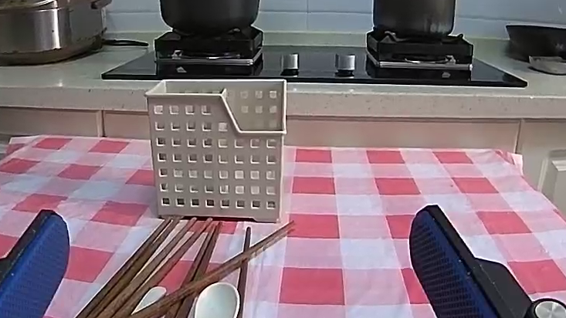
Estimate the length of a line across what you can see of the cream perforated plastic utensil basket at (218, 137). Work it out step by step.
True span ≈ 14.2 cm
Edge pixels: (151, 150), (282, 150)
Span in the image = 282 − 151 = 131 px
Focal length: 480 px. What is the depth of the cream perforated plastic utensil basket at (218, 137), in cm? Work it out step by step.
Depth = focal length × true span / span in the image = 480 × 14.2 / 131 = 52.0 cm
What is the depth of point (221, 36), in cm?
100.8
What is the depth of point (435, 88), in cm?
76.9
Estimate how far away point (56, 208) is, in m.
0.549
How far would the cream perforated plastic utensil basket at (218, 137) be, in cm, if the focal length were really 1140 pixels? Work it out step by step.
Depth = focal length × true span / span in the image = 1140 × 14.2 / 131 = 123.6 cm
